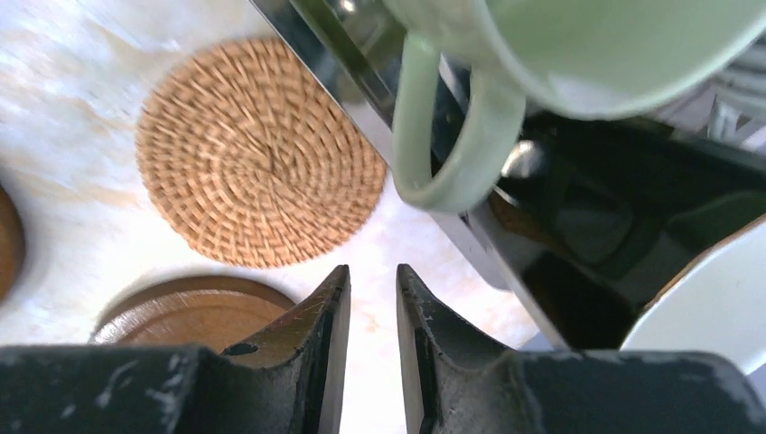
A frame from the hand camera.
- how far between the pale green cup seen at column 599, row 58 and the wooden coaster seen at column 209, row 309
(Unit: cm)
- Close to 18.1 centimeters.
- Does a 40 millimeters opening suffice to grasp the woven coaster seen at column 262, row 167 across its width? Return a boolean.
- false
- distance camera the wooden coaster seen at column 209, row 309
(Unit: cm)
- About 18.3 centimeters from the camera.
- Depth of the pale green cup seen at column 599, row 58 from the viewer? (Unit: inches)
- Maybe 3.8 inches.
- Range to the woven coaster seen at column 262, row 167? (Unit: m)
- It's roughly 0.164 meters from the lens.
